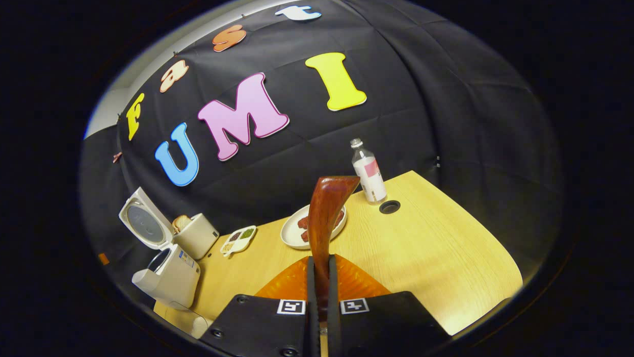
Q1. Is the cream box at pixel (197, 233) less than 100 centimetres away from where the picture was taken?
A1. Yes

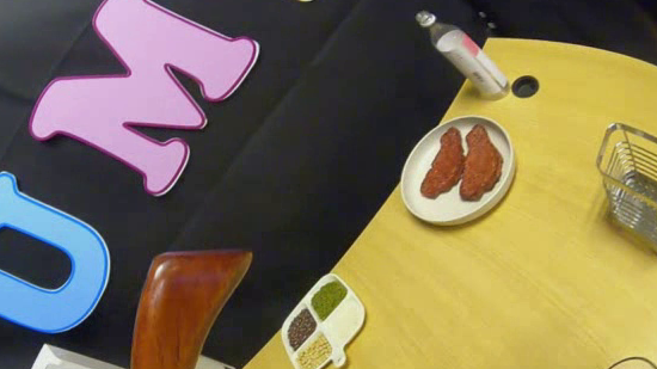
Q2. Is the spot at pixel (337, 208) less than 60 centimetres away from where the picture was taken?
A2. No

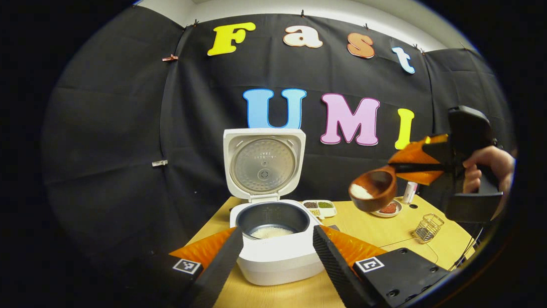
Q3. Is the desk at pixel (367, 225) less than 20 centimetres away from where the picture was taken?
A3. No

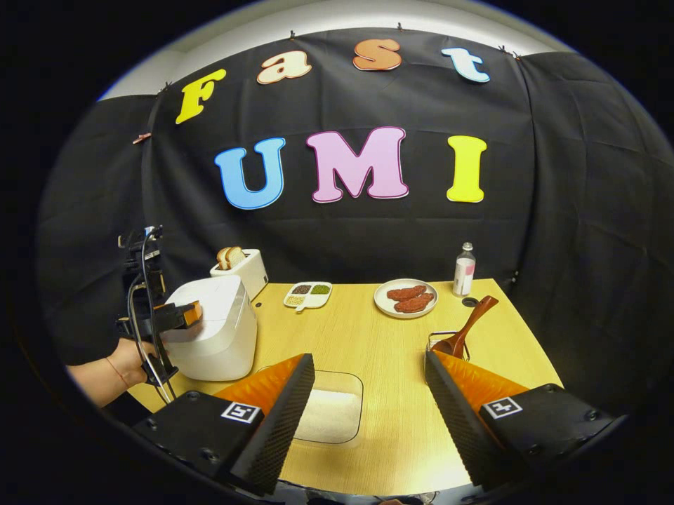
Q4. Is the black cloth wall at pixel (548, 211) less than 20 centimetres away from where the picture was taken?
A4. No

